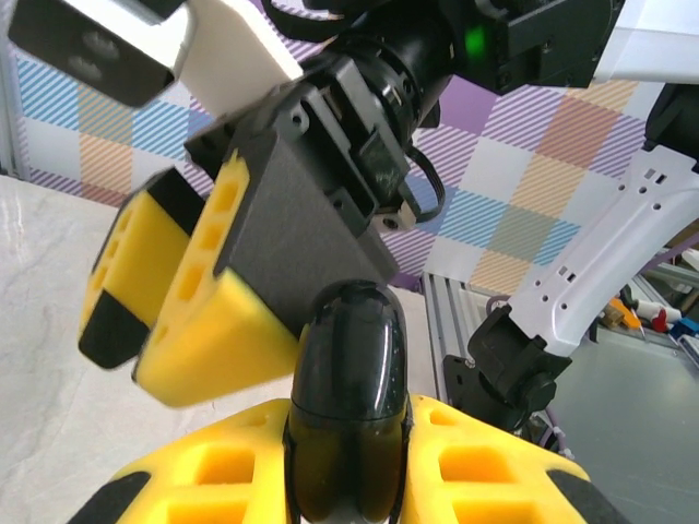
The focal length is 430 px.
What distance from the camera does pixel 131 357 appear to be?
5.97 inches

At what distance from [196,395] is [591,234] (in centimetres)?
37.9

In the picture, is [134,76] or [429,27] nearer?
[134,76]

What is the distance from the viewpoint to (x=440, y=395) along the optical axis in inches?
20.64

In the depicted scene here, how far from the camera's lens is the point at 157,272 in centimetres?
15.9

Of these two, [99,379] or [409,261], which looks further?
[409,261]

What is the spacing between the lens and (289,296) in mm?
102

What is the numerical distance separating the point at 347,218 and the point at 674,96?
36.6 cm

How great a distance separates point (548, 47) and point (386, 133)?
108mm

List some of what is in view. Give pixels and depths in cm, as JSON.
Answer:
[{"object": "glossy black charging case", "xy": [347, 355], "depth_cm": 6.9}]

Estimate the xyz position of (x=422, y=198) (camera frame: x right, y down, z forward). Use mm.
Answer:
(129, -107, 701)

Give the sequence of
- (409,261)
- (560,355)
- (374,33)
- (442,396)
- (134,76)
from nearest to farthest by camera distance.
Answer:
1. (134,76)
2. (374,33)
3. (560,355)
4. (442,396)
5. (409,261)

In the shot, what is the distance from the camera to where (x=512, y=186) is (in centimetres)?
68.0

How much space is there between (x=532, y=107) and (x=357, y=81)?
1.936ft

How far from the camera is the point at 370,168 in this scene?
128mm

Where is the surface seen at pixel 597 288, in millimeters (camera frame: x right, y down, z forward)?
(221, 22, 369)

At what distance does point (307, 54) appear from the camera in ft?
2.004

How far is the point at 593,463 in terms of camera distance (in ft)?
1.634
